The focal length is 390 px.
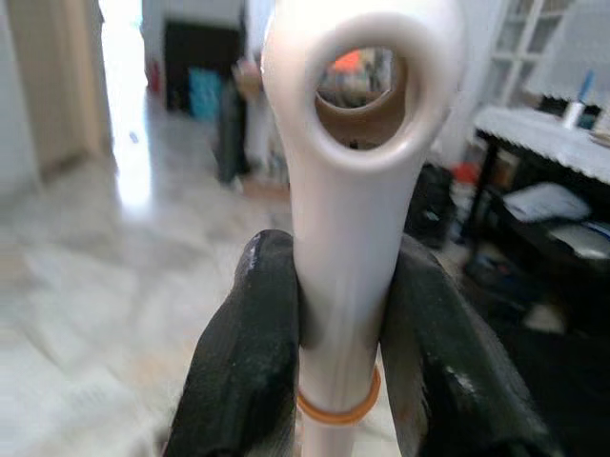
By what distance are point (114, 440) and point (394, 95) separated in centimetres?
114.4

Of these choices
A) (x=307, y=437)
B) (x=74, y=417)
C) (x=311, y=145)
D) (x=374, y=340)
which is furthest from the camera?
(x=74, y=417)

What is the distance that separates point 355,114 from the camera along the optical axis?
72 millimetres

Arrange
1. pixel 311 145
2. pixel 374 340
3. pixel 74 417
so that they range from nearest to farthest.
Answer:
pixel 311 145 < pixel 374 340 < pixel 74 417

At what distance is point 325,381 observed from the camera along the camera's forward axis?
3.68 inches

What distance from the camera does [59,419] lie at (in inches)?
38.34

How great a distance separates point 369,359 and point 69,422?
1.16m

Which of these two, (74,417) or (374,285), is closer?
(374,285)

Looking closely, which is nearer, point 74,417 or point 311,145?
point 311,145

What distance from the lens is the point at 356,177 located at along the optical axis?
6.1 centimetres

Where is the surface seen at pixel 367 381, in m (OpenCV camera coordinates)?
(0.015, 0.038, 0.097)

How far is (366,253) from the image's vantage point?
7.0 cm

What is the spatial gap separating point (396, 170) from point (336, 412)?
6.9 cm

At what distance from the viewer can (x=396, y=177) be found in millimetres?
63

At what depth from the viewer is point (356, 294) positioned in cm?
7.5

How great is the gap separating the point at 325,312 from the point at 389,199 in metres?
0.03

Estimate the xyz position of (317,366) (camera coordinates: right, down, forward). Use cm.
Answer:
(0.2, 3.2, 9.0)

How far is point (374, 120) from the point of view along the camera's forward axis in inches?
2.76

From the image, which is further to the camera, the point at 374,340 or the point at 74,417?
the point at 74,417

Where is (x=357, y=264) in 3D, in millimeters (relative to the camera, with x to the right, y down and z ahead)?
(9, 7, 71)

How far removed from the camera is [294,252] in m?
0.08
